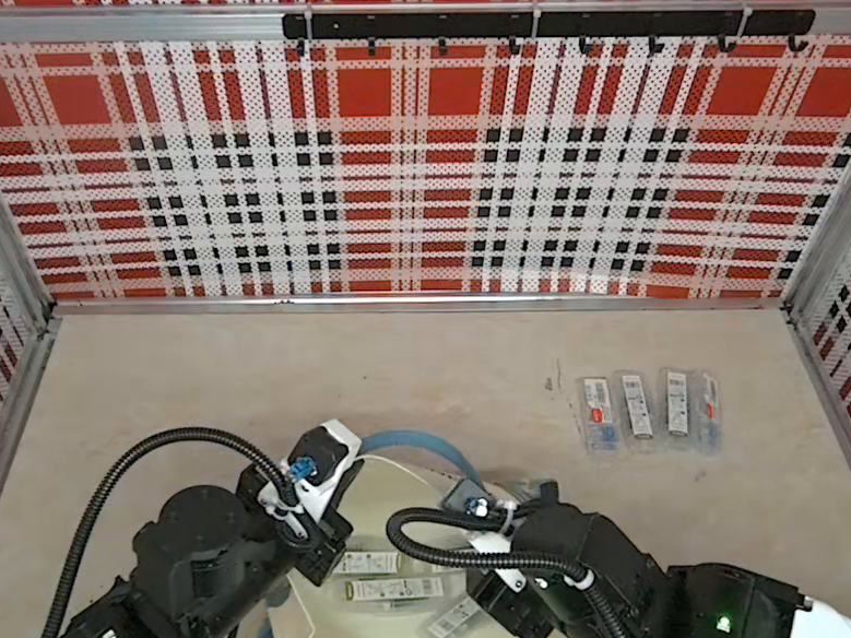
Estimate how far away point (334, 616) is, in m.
0.874
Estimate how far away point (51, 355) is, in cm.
118.0
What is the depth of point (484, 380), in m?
1.138
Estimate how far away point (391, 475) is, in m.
0.701
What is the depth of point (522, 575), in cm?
51.6
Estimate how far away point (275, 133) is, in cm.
105.8
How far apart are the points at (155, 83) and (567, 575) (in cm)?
80.7
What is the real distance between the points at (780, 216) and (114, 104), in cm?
93.6
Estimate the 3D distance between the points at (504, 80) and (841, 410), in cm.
68.0
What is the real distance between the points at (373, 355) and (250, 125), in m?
0.362
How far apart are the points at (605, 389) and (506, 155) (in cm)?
35.0
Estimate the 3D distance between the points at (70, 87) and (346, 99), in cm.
34.2
